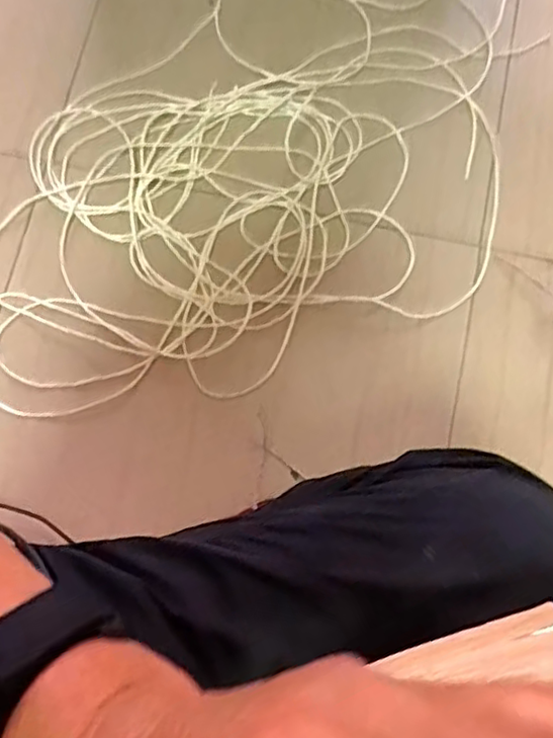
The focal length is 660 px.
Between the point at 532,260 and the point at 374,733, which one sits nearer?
the point at 374,733

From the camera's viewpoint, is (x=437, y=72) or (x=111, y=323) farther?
(x=437, y=72)

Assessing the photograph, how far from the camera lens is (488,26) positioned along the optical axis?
3.270 ft

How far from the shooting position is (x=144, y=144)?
2.952 ft

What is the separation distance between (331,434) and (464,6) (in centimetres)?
67.6

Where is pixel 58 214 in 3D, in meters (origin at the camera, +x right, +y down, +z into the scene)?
(-0.292, -0.206, 0.884)

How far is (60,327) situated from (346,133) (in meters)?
0.466

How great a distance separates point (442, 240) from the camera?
895 millimetres

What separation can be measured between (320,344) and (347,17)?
58.6cm

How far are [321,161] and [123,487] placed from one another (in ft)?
1.646

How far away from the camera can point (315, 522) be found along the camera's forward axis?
372 mm

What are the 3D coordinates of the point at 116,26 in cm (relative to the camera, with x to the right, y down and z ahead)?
(-24.4, -52.0, 102.0)

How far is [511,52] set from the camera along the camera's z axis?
38.83 inches

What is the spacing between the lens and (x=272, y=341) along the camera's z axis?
84.4cm

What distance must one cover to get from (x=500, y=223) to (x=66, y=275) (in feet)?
1.901

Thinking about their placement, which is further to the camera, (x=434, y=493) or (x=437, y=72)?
(x=437, y=72)

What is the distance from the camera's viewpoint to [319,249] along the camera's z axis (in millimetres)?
873

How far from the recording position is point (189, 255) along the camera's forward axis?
0.859 metres

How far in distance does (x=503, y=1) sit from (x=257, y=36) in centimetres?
36.9

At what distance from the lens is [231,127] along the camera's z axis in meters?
0.922

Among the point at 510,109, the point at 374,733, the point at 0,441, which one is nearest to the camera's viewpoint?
the point at 374,733

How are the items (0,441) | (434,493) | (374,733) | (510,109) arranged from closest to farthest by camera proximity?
(374,733), (434,493), (0,441), (510,109)

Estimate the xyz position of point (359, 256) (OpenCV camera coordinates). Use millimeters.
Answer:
(110, -148, 886)
